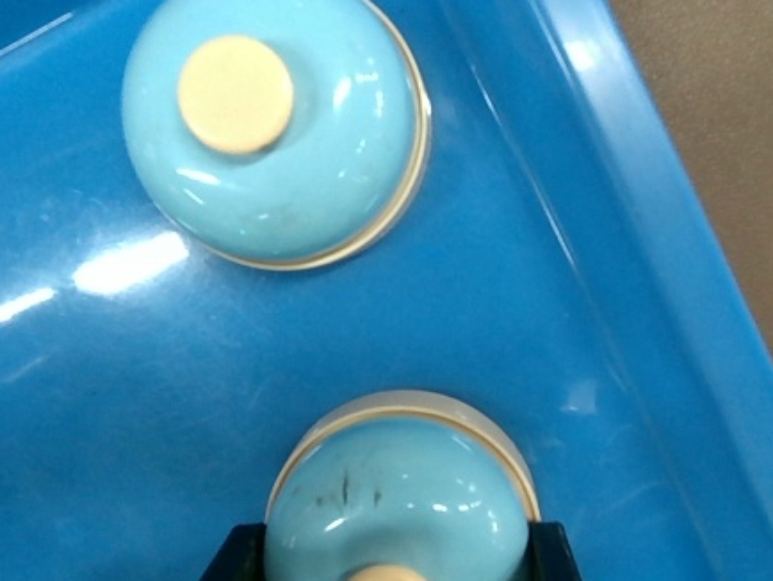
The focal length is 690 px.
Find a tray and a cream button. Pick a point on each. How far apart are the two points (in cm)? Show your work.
Tray: at (95, 389), depth ≈ 16.8 cm
Cream button: at (234, 86), depth ≈ 11.8 cm
Gap in the image plane ≈ 7.6 cm
Depth gap = 16.8 − 11.8 = 5.0 cm
Straight-line distance = √(gap in the image plane² + depth gap²) = √(7.6² + 5.0²) = 9.1 cm
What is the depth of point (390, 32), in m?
0.142
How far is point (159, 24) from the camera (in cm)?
12.7
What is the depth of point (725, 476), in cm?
14.5
